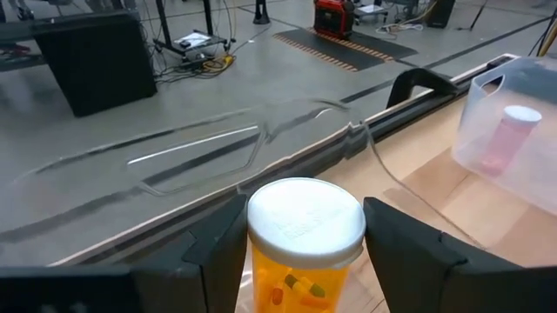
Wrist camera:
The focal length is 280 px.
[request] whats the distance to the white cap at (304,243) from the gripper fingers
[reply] 2.2 centimeters
